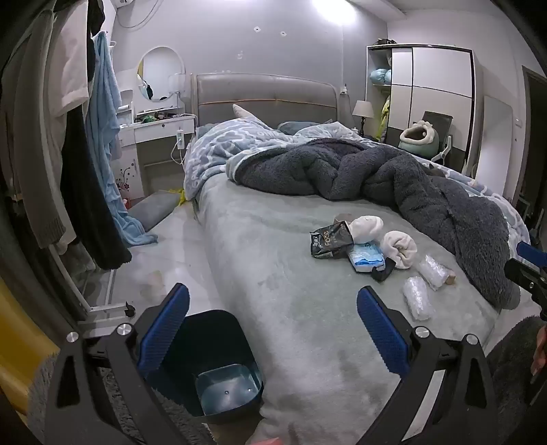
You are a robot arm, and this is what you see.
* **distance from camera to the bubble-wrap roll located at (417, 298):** 22.1 centimetres
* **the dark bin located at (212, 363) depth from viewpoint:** 50.2 centimetres
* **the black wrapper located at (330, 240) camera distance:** 34.4 centimetres
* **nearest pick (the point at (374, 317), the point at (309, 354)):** the point at (374, 317)
